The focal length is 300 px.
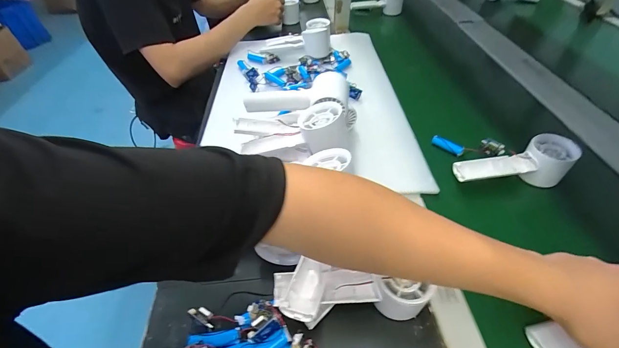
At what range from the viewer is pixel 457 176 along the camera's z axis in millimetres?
435

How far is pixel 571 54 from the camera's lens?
1002 millimetres

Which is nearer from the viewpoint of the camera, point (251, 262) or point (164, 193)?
point (164, 193)

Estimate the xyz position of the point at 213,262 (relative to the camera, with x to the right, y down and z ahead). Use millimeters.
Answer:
(-70, 65, 221)

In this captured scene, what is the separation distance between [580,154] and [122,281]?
21.22 inches

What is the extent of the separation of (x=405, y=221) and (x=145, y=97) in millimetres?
868

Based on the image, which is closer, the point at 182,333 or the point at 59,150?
the point at 59,150

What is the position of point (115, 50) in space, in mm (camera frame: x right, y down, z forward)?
(-463, -296, 724)

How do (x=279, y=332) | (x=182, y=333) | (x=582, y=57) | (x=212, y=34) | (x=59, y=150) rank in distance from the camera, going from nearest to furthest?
(x=59, y=150) → (x=279, y=332) → (x=182, y=333) → (x=212, y=34) → (x=582, y=57)

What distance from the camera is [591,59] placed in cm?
100.3

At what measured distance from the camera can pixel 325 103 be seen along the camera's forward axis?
39.4 centimetres

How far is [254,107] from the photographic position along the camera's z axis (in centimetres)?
46.8

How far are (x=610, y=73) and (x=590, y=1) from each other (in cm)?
30.6

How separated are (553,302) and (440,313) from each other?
122 millimetres

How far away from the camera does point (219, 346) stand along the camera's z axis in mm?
300

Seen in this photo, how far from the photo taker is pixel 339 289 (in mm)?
309

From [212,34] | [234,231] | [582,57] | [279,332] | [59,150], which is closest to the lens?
[59,150]

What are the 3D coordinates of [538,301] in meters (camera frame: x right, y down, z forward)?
(0.165, 0.092, 0.219)

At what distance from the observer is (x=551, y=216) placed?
17.82 inches

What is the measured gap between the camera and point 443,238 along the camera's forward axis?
0.221 metres

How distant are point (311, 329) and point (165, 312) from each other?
16.1cm

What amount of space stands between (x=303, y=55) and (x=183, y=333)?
1.993 ft

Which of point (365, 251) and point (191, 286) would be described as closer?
point (365, 251)
